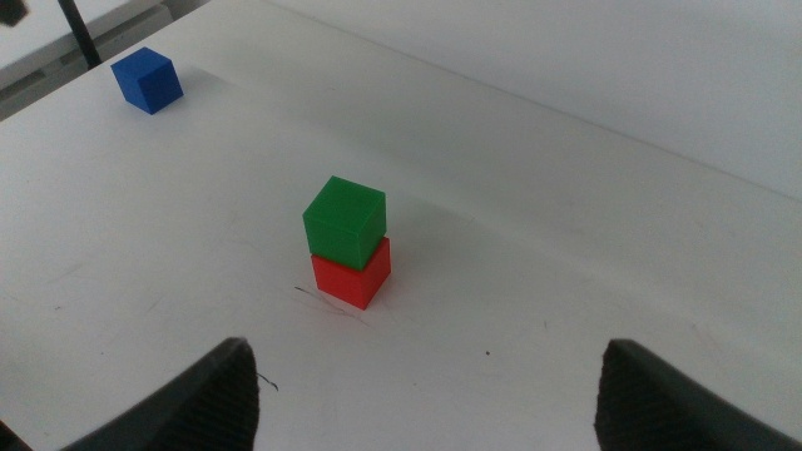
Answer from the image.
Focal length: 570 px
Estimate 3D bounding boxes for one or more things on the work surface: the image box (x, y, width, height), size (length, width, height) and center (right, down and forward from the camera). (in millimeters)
- red cube: [312, 237, 79, 72], [68, 35, 50], [-40, 50, 505] mm

